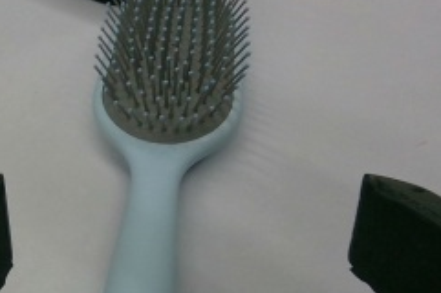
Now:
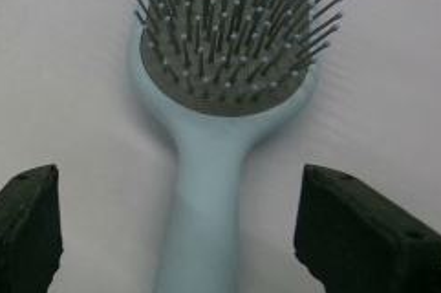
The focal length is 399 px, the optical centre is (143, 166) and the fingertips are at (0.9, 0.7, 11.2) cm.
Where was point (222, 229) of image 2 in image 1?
[164, 234]
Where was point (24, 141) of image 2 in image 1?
[10, 170]
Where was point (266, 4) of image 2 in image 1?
[192, 58]
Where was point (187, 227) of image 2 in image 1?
[136, 232]
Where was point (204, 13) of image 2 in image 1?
[147, 67]
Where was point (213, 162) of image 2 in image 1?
[158, 179]
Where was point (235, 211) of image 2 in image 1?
[175, 219]
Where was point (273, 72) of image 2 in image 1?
[203, 108]
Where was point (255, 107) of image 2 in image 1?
[190, 135]
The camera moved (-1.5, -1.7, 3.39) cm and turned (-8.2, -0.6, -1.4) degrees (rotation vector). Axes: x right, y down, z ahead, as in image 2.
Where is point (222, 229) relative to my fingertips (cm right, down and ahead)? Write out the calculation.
In image 1: (164, 234)
Lens distortion: small
Corrected for the turn = (164, 234) rotated by (8.2, 0.6, 1.4) degrees = (167, 177)
Disparity in x = 167 - 222 = -55 px
Pixels from centre = 167 - 143 = 24 px
Depth = (focal length * move right - pixels from centre * move ahead) / disparity = (399 * (-1.5) - 24 * 3.39) / (-55) = (-598.5 - 81.36) / (-55) = -679.86 / (-55) = 12.4 cm
Right of the camera = (x - centre x) * depth / focal length = (222 - 143) * 12.4 / 399 = 2.5 cm
Down from the camera = (y - centre y) * depth / focal length = (229 - 166) * 12.4 / 399 = 2.0 cm
From the fingertips = (right, down, depth) - fingertips = (2.5, 2.0, 12.4) - (0.9, 0.7, 11.2) = (1.6, 1.3, 1.2) cm
If I closed now, would that point be between the fingertips? maybe
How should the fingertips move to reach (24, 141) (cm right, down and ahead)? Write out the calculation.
In image 1: (10, 170)
Lens distortion: small
Corrected for the turn = (10, 170) rotated by (8.2, 0.6, 1.4) degrees = (14, 109)
Disparity in y = 109 - 141 = -32 px
Pixels from centre = 109 - 166 = -57 px
Depth = (focal length * move down - pixels from centre * move ahead) / disparity = (399 * (-1.7) - (-57) * 3.39) / (-32) = (-678.3 - (-193.23)) / (-32) = -485.07 / (-32) = 15.2 cm
Right of the camera = (x - centre x) * depth / focal length = (24 - 143) * 15.2 / 399 = -4.5 cm
Down from the camera = (y - centre y) * depth / focal length = (141 - 166) * 15.2 / 399 = -1.0 cm
From the fingertips = (right, down, depth) - fingertips = (-4.5, -1.0, 15.2) - (0.9, 0.7, 11.2) = (-5.4, -1.7, 4.0) cm
If I closed now, would that point be between the fingertips? no
